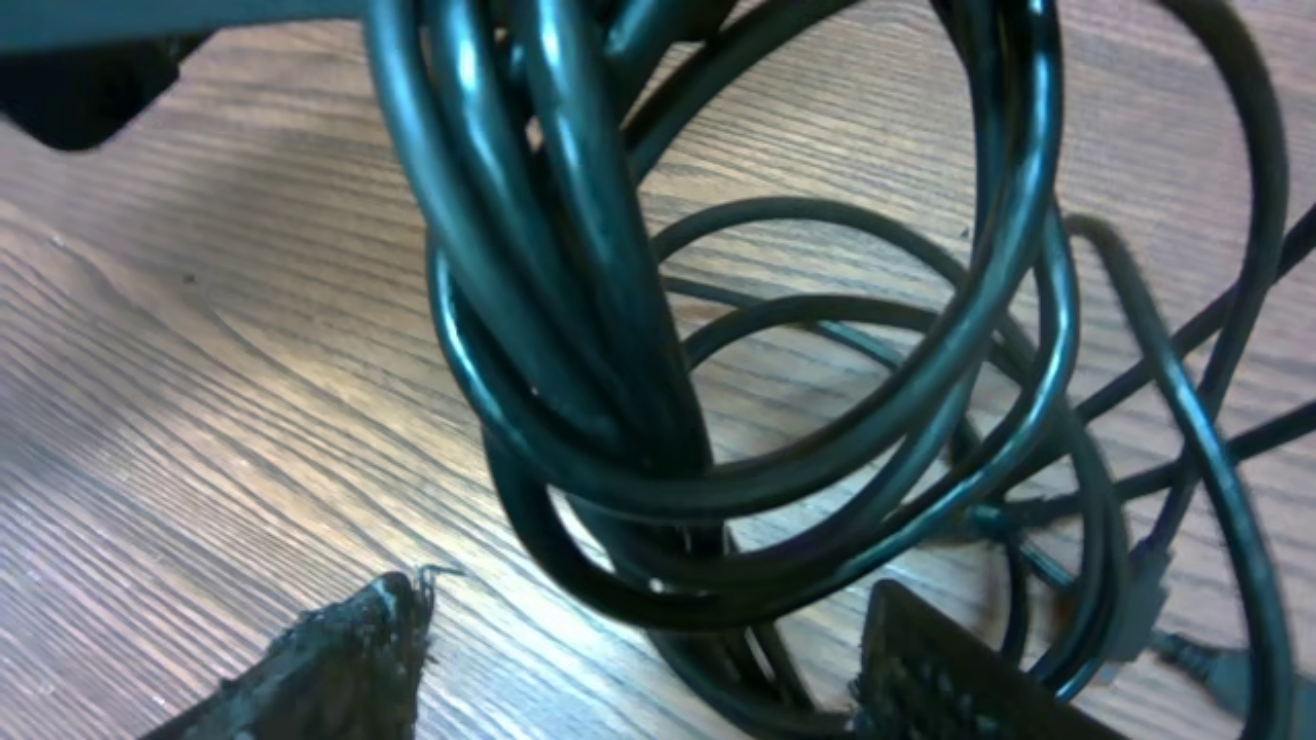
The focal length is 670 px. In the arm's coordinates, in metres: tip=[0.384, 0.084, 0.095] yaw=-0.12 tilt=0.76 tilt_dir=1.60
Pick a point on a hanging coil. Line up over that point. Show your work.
Hanging coil: pixel (597, 309)
Spot straight below the gripper: (651, 610)
Error right in the image: about 0.002 m
Error up in the image: about 0.027 m
Image right, in the arm's axes = (cos(yaw), sin(yaw)) = (cos(-0.12), sin(-0.12)) = (0.993, -0.120)
Image up, in the arm's axes = (-sin(yaw), cos(yaw)) = (0.120, 0.993)
Move = error right * image right + error up * image up = 0.002 * (0.993, -0.120) + 0.027 * (0.120, 0.993) = (0.005, 0.027) m
Goal = tip + move = (0.384, 0.084) + (0.005, 0.027) = (0.389, 0.111) m
Length of the move = sqrt(0.005^2 + 0.027^2) = 0.027 m
Lined up before the move (within 0.02 m)? 0.027 >= 0.02, so no
